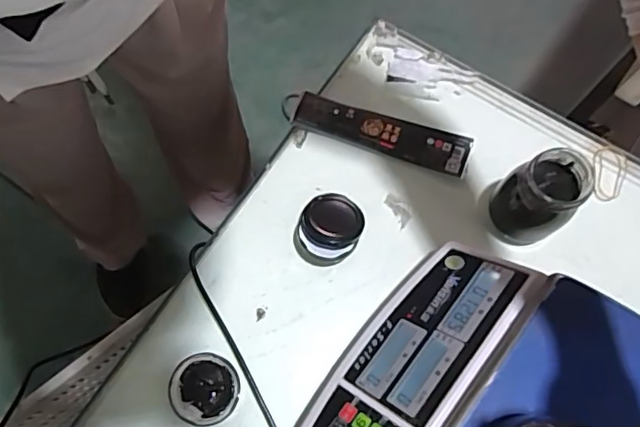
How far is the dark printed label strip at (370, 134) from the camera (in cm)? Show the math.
Endpoints: (294, 110), (467, 158)
Physical size ≈ 18.7 cm
Apparent size = √((467 - 294)² + (158 - 110)²) = 180 px
Focal length ≈ 530 px
Distance from the camera = focal length × physical size / apparent size = 530 × 18.7 / 180 = 55.1 cm
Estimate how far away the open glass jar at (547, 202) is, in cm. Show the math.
Endpoints: (496, 229), (588, 161)
Physical size ≈ 10.4 cm
Apparent size = √((588 - 496)² + (229 - 161)²) = 114 px
Distance from the camera = focal length × physical size / apparent size = 530 × 10.4 / 114 = 48.4 cm
